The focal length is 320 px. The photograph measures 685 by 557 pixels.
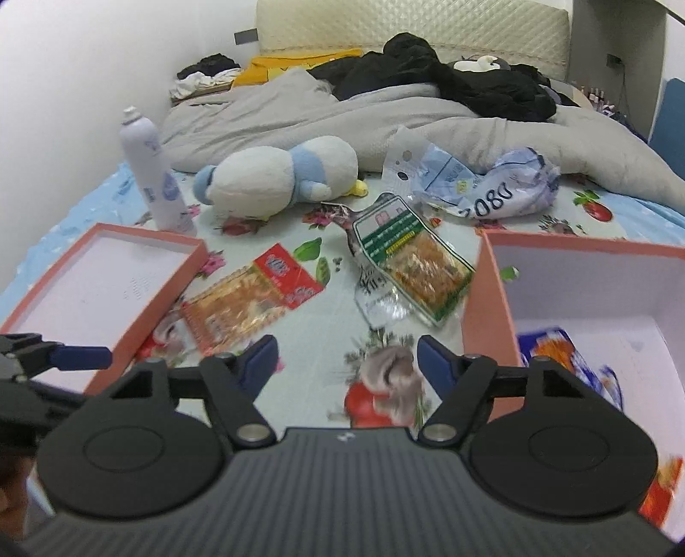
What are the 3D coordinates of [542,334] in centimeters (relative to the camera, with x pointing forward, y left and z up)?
(25.6, -18.5, -6.6)

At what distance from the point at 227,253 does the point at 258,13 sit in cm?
181.4

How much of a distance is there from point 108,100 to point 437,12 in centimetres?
175.6

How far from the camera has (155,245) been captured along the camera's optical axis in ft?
1.483

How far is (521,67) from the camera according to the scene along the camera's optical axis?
1.134 metres

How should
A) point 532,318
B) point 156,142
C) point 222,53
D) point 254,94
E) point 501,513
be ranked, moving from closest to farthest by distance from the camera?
1. point 501,513
2. point 532,318
3. point 156,142
4. point 254,94
5. point 222,53

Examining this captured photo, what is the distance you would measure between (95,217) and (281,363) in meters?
0.632

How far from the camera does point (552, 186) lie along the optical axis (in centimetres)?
43.2

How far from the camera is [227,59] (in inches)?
64.34

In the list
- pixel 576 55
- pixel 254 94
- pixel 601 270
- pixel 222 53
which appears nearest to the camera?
pixel 601 270

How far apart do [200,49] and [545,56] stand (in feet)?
7.064

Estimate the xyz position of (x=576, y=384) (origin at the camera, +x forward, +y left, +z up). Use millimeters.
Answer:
(65, -62, -32)

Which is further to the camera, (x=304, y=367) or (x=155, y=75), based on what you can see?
(x=155, y=75)

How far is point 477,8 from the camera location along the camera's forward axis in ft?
3.887

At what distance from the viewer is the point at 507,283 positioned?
28.8 cm

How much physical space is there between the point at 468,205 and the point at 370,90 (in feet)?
1.536

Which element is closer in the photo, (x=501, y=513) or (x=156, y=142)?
(x=501, y=513)

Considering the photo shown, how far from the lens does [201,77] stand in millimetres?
1466

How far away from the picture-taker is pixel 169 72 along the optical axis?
4.633 ft

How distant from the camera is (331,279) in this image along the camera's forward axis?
38.8cm

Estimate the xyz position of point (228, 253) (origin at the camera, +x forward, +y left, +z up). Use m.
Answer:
(0.440, 0.174, 0.017)

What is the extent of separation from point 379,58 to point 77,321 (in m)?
0.996

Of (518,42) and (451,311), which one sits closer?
(451,311)
